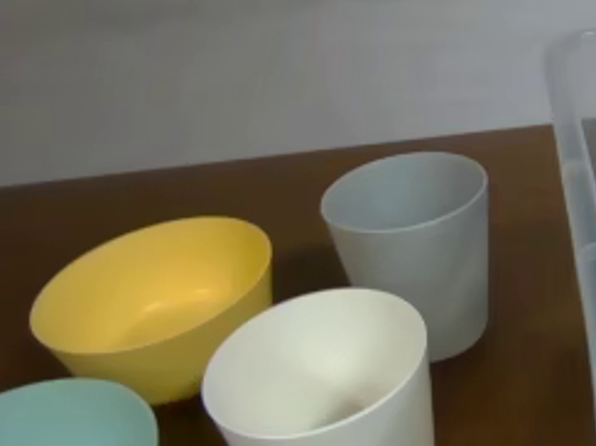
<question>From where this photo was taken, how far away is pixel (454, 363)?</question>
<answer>0.376 meters, roughly.</answer>
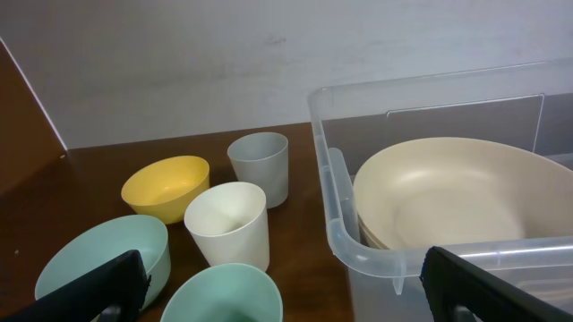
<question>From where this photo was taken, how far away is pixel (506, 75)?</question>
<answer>0.330 meters, roughly.</answer>
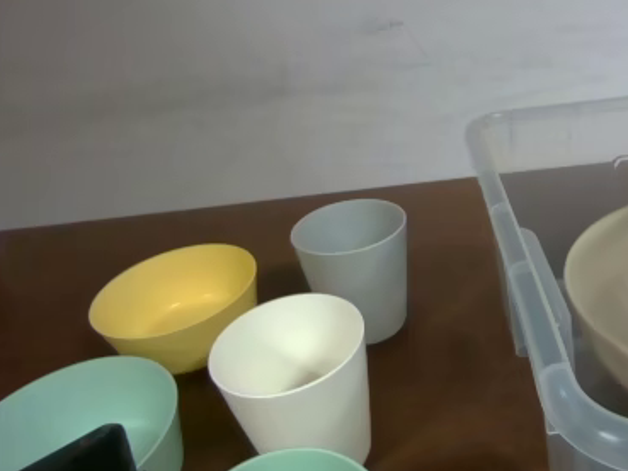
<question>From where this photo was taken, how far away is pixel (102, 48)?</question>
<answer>0.612 meters, roughly.</answer>
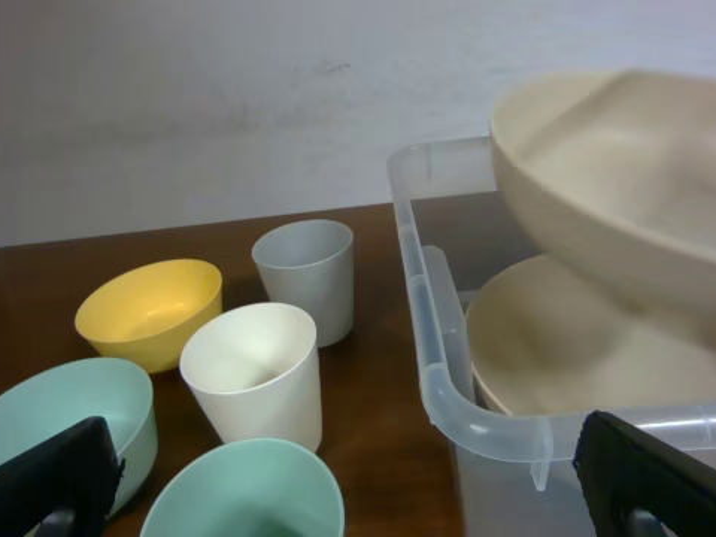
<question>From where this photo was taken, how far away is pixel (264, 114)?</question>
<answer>0.571 meters, roughly.</answer>
